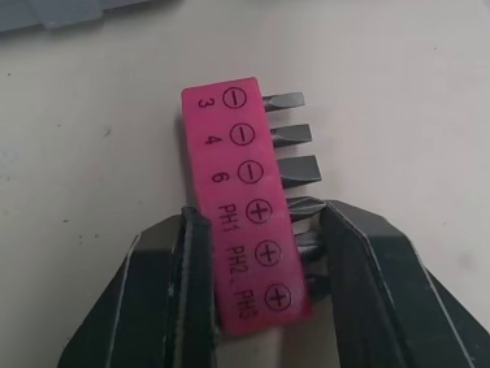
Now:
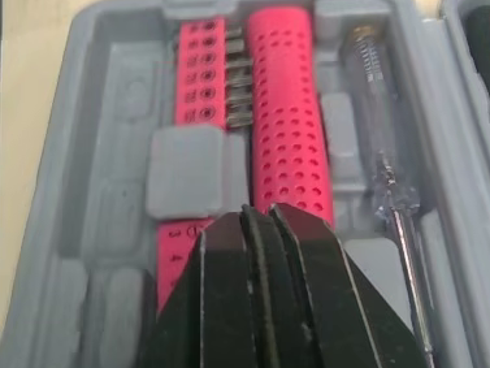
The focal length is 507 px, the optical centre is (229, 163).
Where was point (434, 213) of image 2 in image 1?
out of view
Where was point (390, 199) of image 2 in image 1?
out of view
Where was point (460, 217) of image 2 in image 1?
out of view
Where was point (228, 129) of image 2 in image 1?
out of view
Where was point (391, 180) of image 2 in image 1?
out of view
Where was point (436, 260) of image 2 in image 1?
out of view
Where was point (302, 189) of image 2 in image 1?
out of view
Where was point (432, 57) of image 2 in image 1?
out of view
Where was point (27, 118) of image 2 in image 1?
out of view
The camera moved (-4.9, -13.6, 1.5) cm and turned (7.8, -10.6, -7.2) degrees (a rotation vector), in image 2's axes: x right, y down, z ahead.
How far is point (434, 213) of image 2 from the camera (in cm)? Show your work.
In image 1: out of view, so can't triangulate
Depth ≈ 13.6 cm
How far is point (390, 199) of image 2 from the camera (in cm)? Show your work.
In image 1: out of view, so can't triangulate
Depth ≈ 14.5 cm
